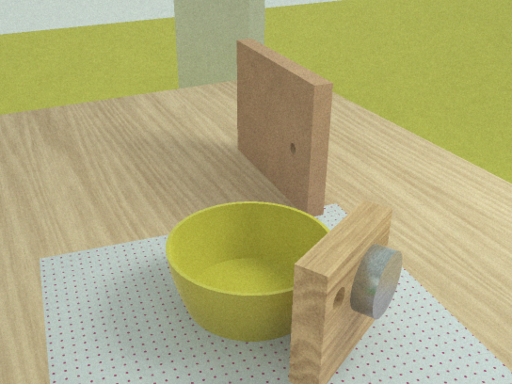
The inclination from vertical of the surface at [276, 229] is 13°.
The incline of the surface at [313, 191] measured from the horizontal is 90°.
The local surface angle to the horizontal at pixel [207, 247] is 74°.
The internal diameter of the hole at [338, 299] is 2 cm.
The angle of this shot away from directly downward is 62°.
